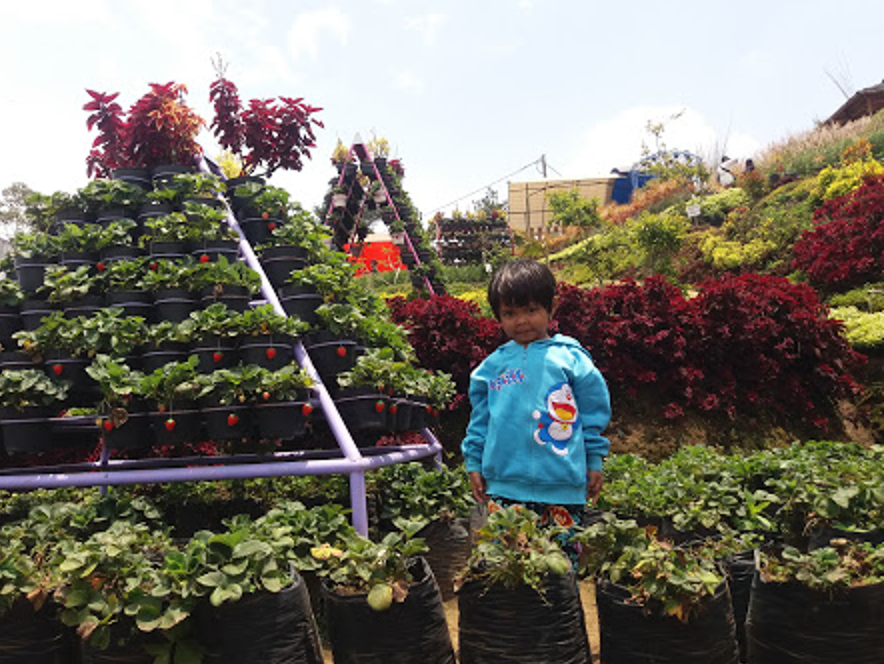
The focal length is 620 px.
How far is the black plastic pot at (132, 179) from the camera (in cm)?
513.7
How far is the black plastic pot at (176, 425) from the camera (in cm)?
359.2
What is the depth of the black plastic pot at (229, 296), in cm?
400.4
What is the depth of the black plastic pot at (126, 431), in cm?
366.4
